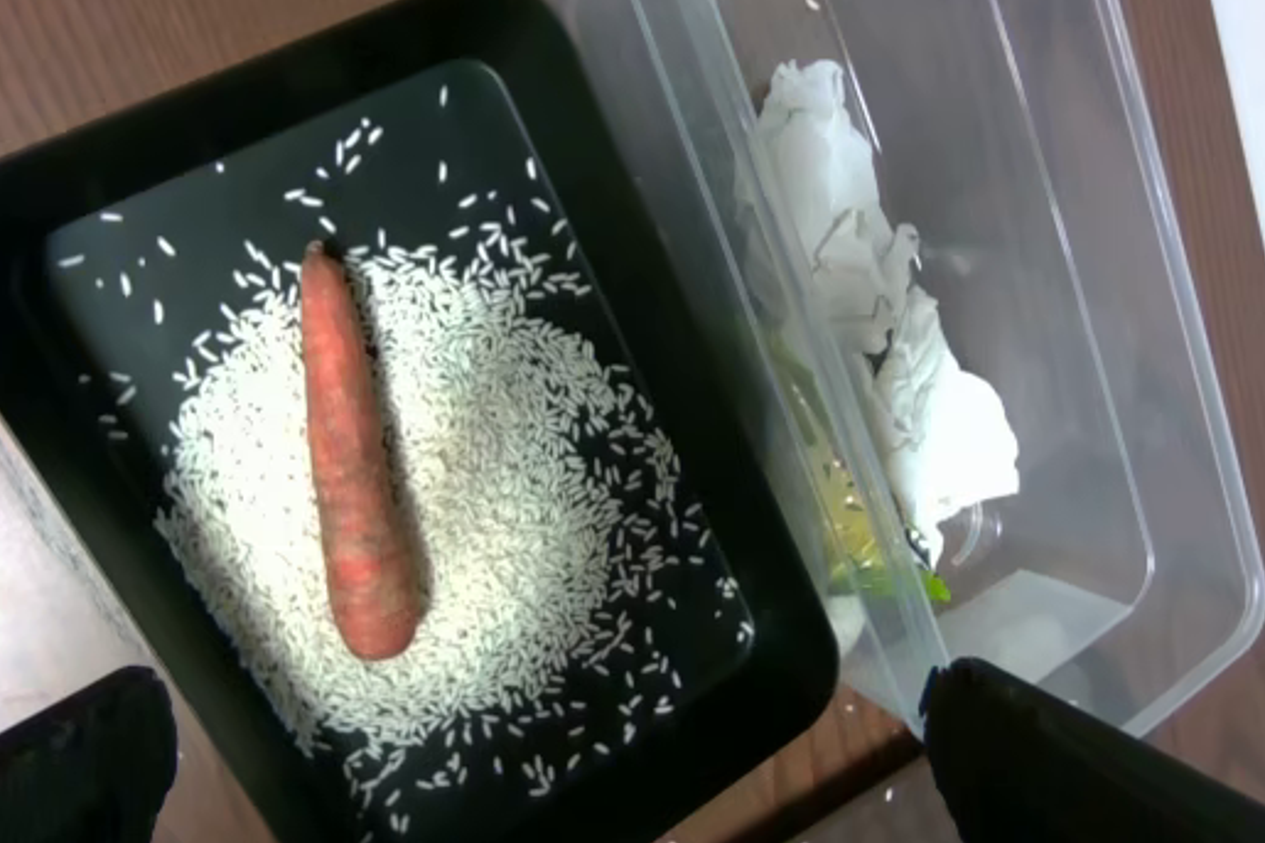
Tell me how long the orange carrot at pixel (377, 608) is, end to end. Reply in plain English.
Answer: Approximately 13.1cm.
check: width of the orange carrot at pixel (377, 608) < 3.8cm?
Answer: yes
